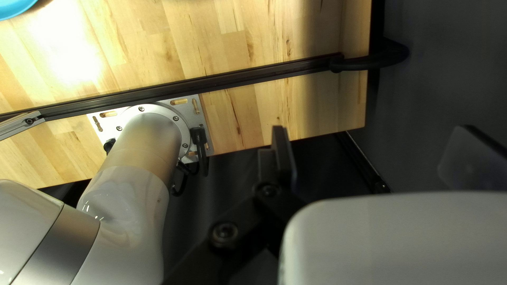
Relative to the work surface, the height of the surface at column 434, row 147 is 78 mm.
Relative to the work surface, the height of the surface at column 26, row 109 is 0 mm.
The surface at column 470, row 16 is 85 mm above the work surface.
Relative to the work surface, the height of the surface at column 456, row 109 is 100 mm.
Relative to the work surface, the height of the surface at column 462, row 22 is 76 mm.
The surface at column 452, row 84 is 83 mm above the work surface.
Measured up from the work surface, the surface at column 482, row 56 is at 115 mm.
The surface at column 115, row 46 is 0 mm above the work surface.
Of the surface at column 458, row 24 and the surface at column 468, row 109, the surface at column 468, row 109 is higher.
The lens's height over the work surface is 439 mm.
